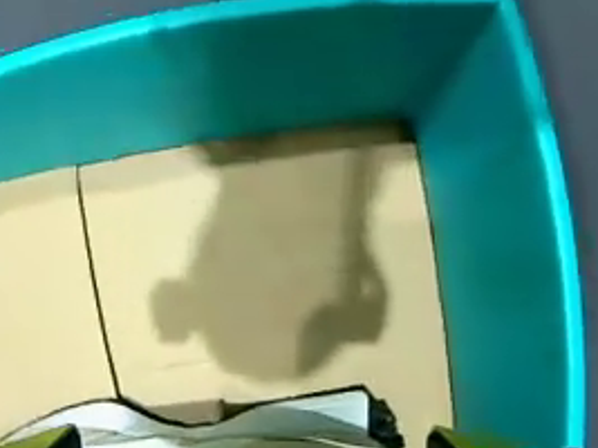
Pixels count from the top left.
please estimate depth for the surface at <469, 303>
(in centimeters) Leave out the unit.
25.2
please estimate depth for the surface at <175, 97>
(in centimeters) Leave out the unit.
21.4
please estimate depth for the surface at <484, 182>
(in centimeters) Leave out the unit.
21.8
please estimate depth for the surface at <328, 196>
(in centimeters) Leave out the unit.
29.2
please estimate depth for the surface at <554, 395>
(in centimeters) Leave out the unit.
17.1
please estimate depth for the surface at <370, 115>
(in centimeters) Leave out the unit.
28.6
